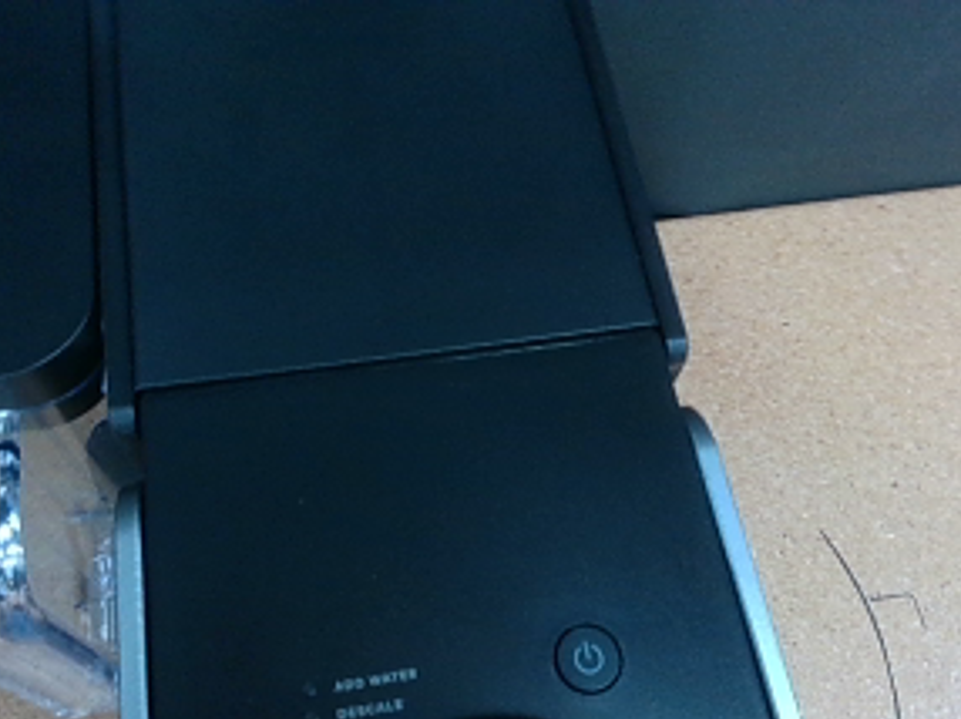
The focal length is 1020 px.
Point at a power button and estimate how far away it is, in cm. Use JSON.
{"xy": [586, 650], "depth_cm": 18.8}
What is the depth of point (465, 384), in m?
0.209
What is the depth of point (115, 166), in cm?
22.7
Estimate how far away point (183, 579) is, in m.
0.190
